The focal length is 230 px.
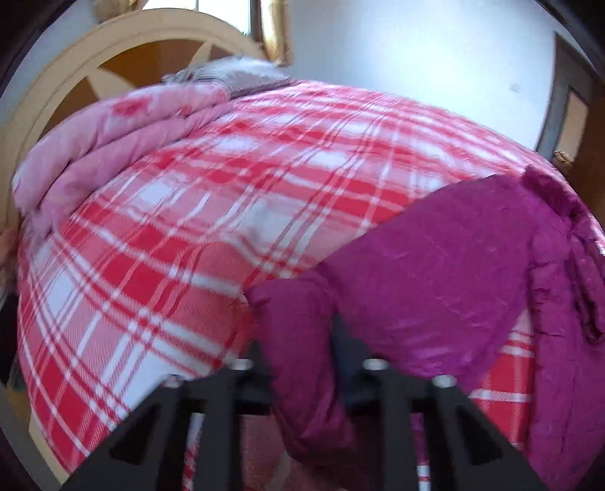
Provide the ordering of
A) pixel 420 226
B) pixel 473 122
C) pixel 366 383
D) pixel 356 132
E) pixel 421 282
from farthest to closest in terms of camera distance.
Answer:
pixel 473 122, pixel 356 132, pixel 420 226, pixel 421 282, pixel 366 383

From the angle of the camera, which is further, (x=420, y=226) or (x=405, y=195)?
(x=405, y=195)

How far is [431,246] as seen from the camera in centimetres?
15.8

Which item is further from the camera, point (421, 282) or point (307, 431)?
point (421, 282)

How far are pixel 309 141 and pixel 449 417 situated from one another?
369 millimetres

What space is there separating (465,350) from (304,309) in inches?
3.95

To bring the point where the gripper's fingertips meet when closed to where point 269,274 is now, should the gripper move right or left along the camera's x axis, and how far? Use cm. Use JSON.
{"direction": "left", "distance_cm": 2.3}

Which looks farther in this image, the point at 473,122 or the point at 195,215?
the point at 473,122

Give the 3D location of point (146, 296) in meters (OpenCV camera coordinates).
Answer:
(-0.113, 0.026, 0.138)

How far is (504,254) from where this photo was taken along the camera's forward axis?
0.499ft

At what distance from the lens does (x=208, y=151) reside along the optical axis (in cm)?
31.0

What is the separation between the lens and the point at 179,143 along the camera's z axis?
362mm

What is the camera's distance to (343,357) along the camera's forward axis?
85mm

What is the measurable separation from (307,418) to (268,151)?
12.51 inches

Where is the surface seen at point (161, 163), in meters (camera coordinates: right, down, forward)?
(-0.221, -0.150, 0.290)

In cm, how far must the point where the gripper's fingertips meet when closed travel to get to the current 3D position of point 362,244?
6.6

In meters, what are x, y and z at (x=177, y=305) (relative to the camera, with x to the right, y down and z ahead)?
(-0.083, 0.030, 0.135)

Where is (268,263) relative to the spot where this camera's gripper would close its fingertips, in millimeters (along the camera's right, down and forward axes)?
(-25, -32, 32)

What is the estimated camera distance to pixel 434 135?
0.422m

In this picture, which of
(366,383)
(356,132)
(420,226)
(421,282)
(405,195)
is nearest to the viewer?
(366,383)

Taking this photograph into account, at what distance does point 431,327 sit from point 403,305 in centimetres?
2.2

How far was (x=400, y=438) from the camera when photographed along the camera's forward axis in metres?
0.043

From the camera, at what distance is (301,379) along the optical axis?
88 millimetres

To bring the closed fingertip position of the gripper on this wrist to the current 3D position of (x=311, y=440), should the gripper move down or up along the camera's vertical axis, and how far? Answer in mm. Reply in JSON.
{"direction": "down", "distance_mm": 35}

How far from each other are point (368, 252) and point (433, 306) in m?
0.056

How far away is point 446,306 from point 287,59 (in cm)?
177.0

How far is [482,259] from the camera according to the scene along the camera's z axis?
0.493 ft
